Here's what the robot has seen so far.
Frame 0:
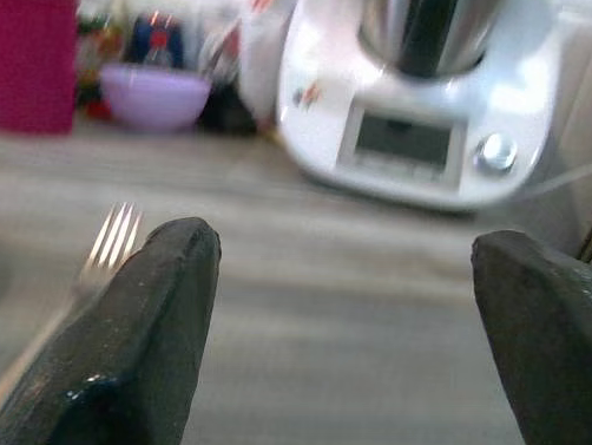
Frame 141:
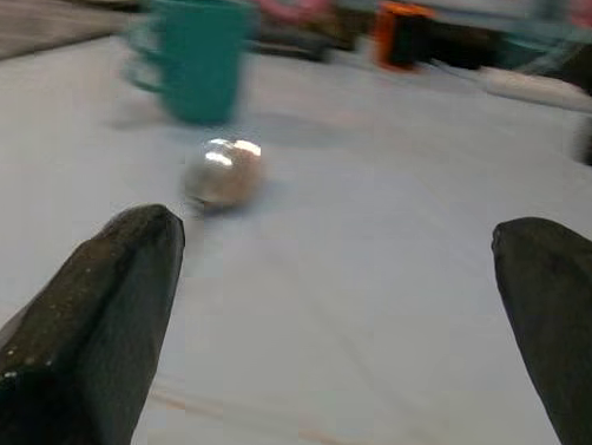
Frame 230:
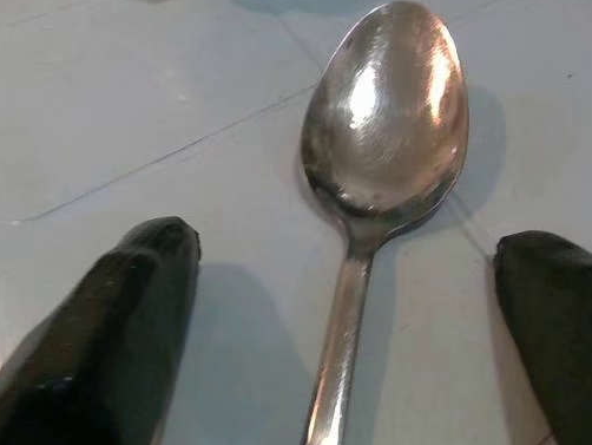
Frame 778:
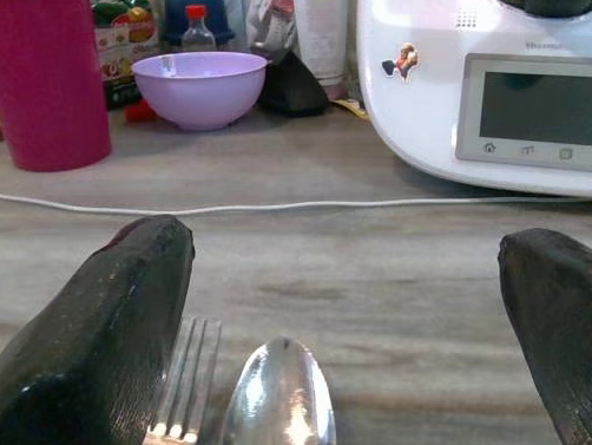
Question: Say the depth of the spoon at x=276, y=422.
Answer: 16.9 cm.

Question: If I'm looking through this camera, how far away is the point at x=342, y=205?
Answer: 34.7 cm.

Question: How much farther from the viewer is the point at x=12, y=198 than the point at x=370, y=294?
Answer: 10.4 cm.

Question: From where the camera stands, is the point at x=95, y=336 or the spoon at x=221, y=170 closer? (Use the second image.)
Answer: The point at x=95, y=336.

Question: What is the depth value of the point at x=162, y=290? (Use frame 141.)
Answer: 8.8 cm.

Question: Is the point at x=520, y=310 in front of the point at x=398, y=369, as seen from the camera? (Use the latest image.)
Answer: Yes.

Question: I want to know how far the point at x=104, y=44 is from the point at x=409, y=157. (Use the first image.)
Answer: 46.6 cm.

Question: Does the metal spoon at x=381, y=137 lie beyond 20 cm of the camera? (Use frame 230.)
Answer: No.

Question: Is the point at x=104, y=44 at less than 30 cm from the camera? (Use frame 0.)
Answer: No.

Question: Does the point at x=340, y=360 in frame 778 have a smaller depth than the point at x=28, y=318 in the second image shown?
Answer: No.

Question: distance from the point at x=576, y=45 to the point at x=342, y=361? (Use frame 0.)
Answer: 71.2 cm.

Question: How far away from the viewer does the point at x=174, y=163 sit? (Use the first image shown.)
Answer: 50.6 cm.

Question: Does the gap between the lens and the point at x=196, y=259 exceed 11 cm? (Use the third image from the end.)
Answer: Yes.

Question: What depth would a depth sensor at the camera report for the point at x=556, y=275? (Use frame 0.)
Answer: 7.5 cm.

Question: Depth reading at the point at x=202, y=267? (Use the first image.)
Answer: 8.6 cm.

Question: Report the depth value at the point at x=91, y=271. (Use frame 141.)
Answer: 6.8 cm.

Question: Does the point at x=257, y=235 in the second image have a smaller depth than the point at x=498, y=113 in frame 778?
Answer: Yes.

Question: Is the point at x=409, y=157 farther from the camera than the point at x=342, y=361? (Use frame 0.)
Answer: Yes.

